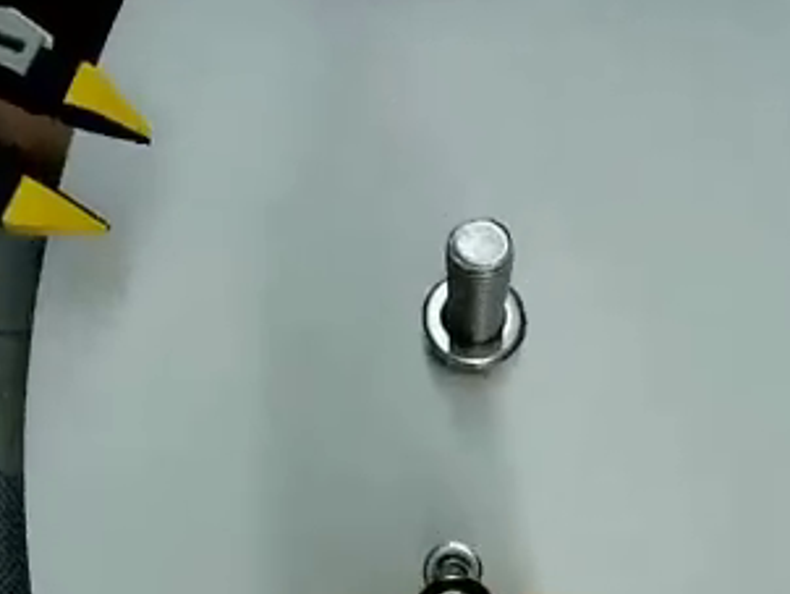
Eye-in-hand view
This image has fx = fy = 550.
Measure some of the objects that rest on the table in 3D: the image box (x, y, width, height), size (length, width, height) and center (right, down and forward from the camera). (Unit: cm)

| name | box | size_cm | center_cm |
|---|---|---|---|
| silver metal bolt | [424, 217, 102, 155] | [3.6, 2.9, 7.0] | [2.5, 0.4, 18.3] |

